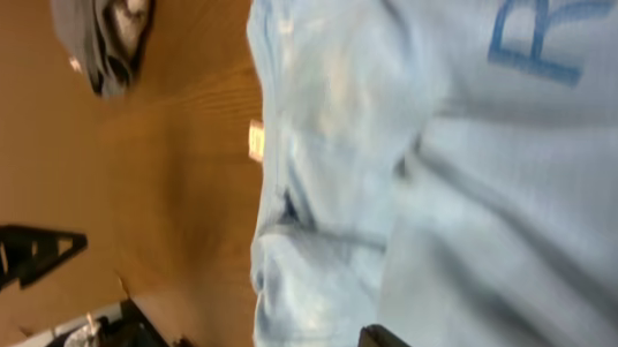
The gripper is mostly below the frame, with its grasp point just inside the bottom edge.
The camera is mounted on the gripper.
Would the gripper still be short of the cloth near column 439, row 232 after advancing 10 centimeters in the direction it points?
no
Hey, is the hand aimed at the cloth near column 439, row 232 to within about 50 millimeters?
no
